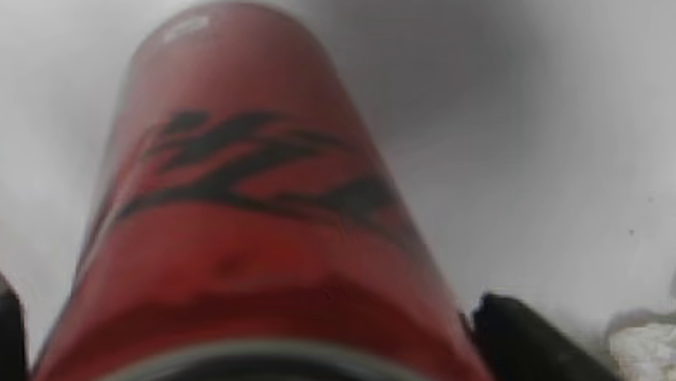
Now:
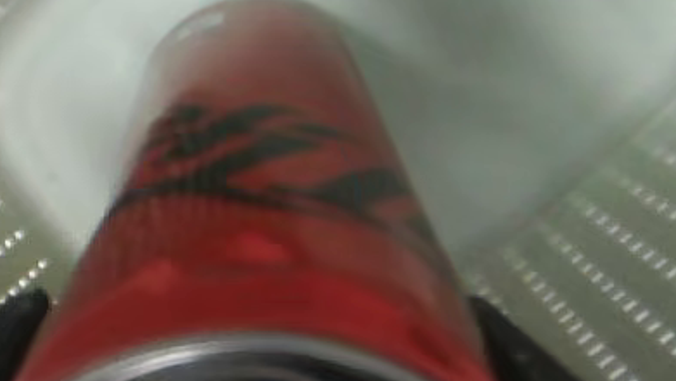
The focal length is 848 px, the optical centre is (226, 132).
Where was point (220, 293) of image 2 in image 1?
moved
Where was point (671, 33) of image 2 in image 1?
out of view
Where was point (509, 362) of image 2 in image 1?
on the gripper
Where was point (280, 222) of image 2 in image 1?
moved
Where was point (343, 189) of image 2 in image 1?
on the gripper
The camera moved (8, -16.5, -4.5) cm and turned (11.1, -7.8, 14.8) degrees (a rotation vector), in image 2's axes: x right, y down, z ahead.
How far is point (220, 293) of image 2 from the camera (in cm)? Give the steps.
Match in image 1: it moved, so can't triangulate
Estimated depth ≈ 8.1 cm
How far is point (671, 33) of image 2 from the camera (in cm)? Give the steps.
Match in image 1: out of view, so can't triangulate
Estimated depth ≈ 21.1 cm
